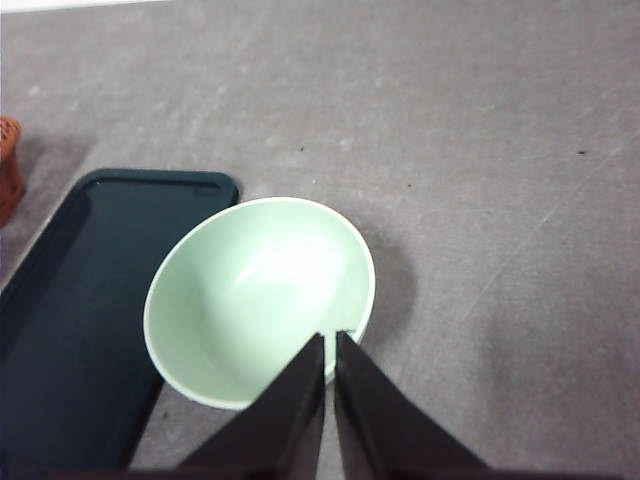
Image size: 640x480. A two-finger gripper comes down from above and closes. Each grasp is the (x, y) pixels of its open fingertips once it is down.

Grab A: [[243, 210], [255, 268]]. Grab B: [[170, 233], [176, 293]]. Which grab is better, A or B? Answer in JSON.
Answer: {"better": "A", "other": "finger_hits_object"}

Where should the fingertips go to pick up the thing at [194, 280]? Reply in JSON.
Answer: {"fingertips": [[151, 369], [209, 334]]}

